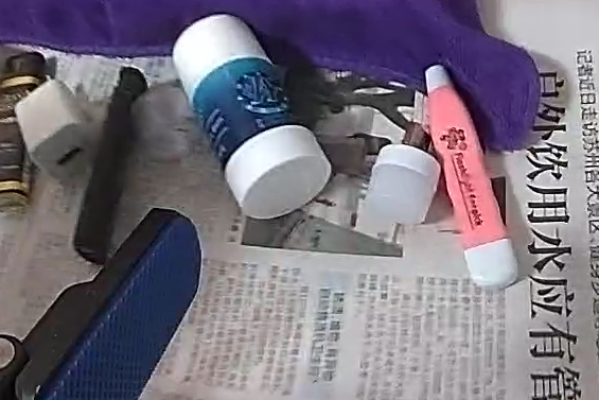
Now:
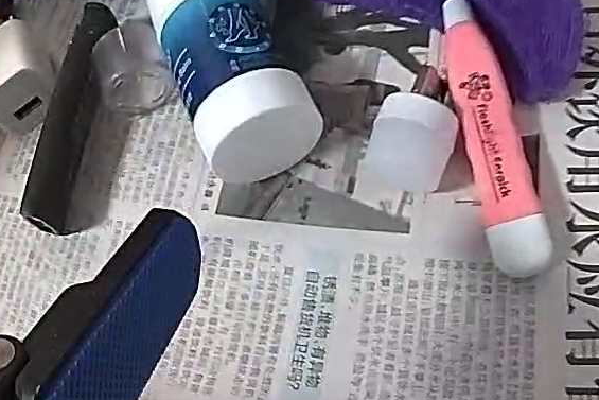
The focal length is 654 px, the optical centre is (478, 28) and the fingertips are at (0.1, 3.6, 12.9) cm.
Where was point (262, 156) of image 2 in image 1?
[281, 197]
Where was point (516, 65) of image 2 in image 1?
[486, 120]
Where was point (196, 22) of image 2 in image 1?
[225, 88]
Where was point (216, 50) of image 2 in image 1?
[244, 111]
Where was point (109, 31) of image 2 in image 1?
[144, 92]
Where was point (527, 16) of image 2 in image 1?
[495, 81]
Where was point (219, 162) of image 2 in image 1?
[247, 204]
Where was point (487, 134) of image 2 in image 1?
[463, 176]
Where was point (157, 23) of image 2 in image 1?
[188, 86]
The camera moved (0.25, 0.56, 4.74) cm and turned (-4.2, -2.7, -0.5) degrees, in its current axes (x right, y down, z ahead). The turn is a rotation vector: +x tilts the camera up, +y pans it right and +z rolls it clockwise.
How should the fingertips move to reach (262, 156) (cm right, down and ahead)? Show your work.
Same point in image 1: (281, 197)
Lens distortion: large, but it mostly cancels out here
Without the rotation = (281, 197) rotated by (4.2, 2.7, 0.5) degrees = (316, 143)
Disparity in x = 316 - 262 = 54 px
Pixels from centre = 316 - 478 = -162 px
Depth = (focal length * move right - pixels from centre * move ahead) / disparity = (654 * 0.25 - (-162) * 4.74) / 54 = (163.5 - (-767.88)) / 54 = 931.38 / 54 = 17.2 cm
Right of the camera ~ -6.0 cm
Down from the camera ~ 3.6 cm
Offset = (right, down, depth) - fingertips = (-6.0, 3.6, 17.2) - (0.1, 3.6, 12.9) = (-6.1, 0.0, 4.3) cm
Is that point where the fingertips would close? no
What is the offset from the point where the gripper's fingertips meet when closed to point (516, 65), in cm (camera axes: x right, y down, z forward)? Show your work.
Same point in image 1: (486, 120)
Lens distortion: small
Without the rotation = (486, 120) rotated by (4.2, 2.7, 0.5) degrees = (516, 72)
Disparity in y = 72 - 65 = 7 px, too small to triangulate
Depth by eye ~ 19.6 cm
Right of the camera = (x - centre x) * depth / focal length = (516 - 478) * 19.6 / 654 = 1.1 cm
Down from the camera = (y - centre y) * depth / focal length = (65 - 28) * 19.6 / 654 = 1.1 cm
Offset = (right, down, depth) - fingertips = (1.1, 1.1, 19.6) - (0.1, 3.6, 12.9) = (1.0, -2.5, 6.7) cm
Is that point where the fingertips would close? no
